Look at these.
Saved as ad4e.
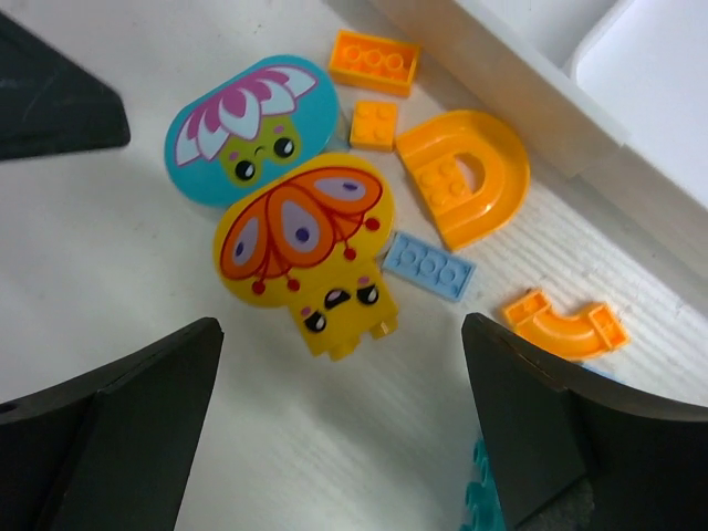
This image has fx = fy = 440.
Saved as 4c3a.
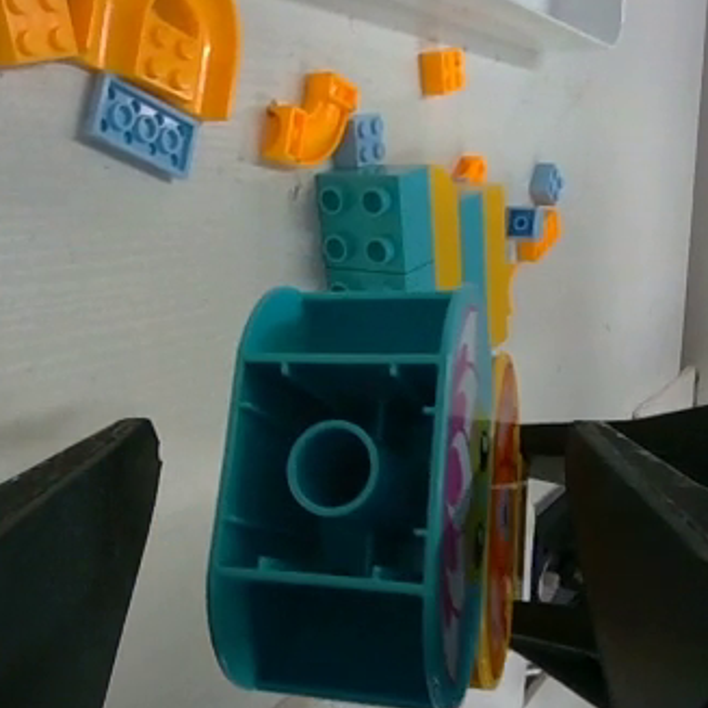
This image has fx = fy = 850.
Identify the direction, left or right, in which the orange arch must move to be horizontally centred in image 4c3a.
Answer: right
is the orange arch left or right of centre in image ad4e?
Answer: right
